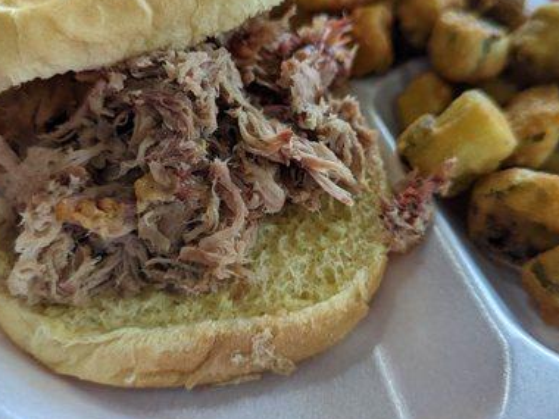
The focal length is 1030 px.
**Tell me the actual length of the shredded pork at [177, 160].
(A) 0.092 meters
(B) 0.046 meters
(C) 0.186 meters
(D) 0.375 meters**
A

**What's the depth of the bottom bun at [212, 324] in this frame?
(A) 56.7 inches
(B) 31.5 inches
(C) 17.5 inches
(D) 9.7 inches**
D

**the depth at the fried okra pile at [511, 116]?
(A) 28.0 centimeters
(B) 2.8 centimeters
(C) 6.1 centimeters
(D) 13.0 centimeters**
A

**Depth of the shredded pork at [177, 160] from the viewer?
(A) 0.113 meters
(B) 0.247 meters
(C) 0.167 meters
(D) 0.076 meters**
B

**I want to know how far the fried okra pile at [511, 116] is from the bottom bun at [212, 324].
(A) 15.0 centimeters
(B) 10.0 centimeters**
B

